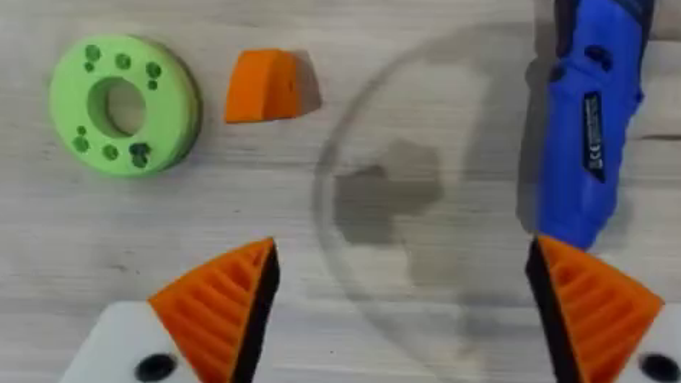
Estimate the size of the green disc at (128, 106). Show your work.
True size ≈ 9.2 cm
Opposite edges: (49, 106), (199, 106)
Size in pixels = 199 − 49 = 150 px
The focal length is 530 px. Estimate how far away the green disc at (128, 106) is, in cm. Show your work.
Depth = focal length × true size ÷ size in pixels = 530 × 9.2 ÷ 150 = 32.5 cm
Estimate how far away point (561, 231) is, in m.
0.32
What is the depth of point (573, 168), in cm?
30.3
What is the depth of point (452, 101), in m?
0.34
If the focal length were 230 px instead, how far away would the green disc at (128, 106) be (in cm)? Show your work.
Depth = focal length × true size ÷ size in pixels = 230 × 9.2 ÷ 150 = 14.1 cm
